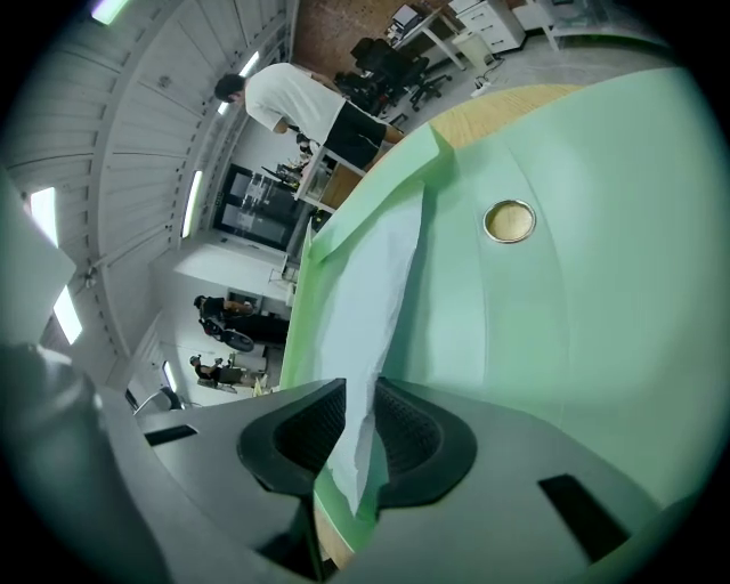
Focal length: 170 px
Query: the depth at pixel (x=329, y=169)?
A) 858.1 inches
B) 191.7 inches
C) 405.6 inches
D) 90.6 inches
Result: D)
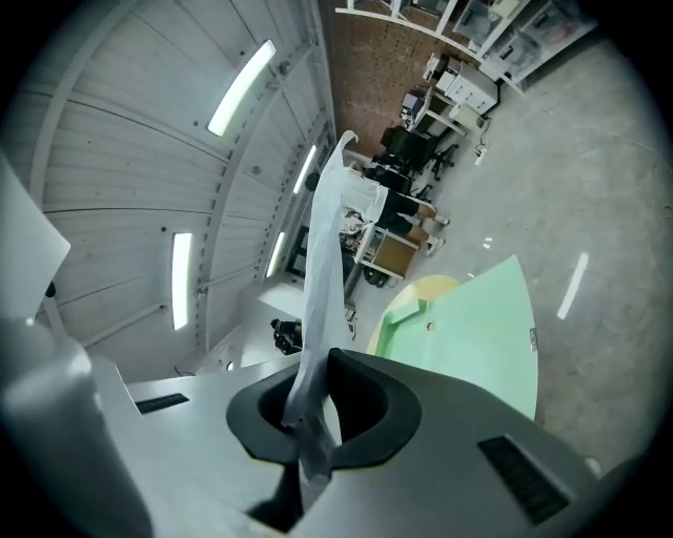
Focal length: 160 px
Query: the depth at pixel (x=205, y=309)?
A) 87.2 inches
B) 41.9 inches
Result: A)
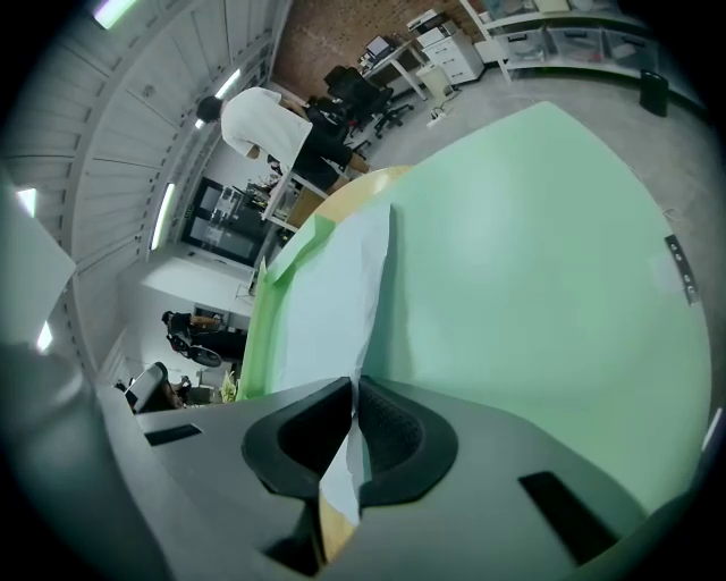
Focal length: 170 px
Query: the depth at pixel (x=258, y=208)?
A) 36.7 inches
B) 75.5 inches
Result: B)
